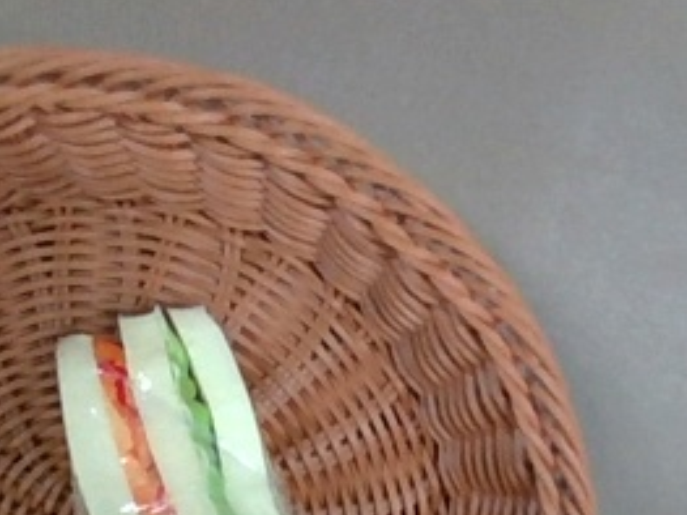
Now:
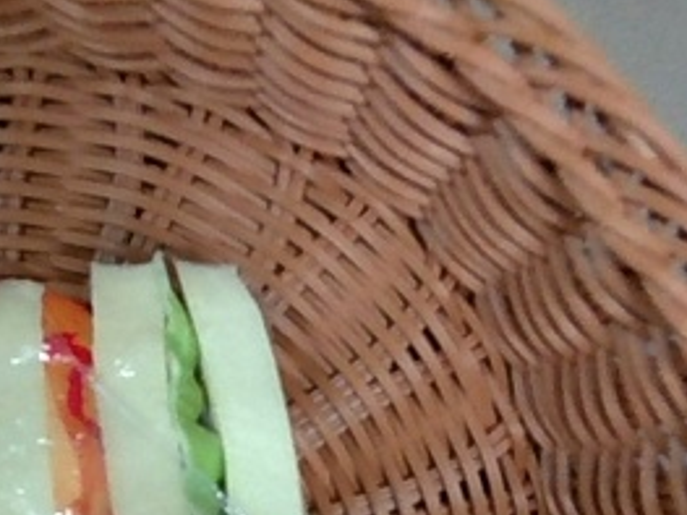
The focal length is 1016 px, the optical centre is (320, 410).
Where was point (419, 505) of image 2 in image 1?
[344, 441]
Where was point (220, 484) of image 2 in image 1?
[212, 430]
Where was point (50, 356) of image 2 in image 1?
[103, 373]
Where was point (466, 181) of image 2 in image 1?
[330, 235]
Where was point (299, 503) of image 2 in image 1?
[261, 440]
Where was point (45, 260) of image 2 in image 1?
[89, 320]
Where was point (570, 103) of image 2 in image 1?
[376, 186]
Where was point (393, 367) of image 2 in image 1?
[313, 355]
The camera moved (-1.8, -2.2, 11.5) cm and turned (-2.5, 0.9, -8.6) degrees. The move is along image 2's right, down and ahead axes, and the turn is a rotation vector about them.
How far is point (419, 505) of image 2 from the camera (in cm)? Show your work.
In image 1: (344, 441)
Lens distortion: small
Without the rotation = (344, 441) rotated by (2.5, -0.9, 8.6) degrees = (327, 399)
Shift in y = 399 - 505 = -106 px
Pixels from centre = 399 - 410 = -11 px
Depth = (focal length * move down - pixels from centre * move ahead) / shift = (1016 * (-2.2) - (-11) * 11.5) / (-106) = (-2235.2 - (-126.5)) / (-106) = -2108.7 / (-106) = 19.9 cm
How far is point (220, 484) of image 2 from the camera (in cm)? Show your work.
In image 1: (212, 430)
Lens distortion: small
Without the rotation = (212, 430) rotated by (2.5, -0.9, 8.6) degrees = (197, 368)
Shift in y = 368 - 484 = -116 px
Pixels from centre = 368 - 410 = -42 px
Depth = (focal length * move down - pixels from centre * move ahead) / shift = (1016 * (-2.2) - (-42) * 11.5) / (-116) = (-2235.2 - (-483)) / (-116) = -1752.2 / (-116) = 15.1 cm
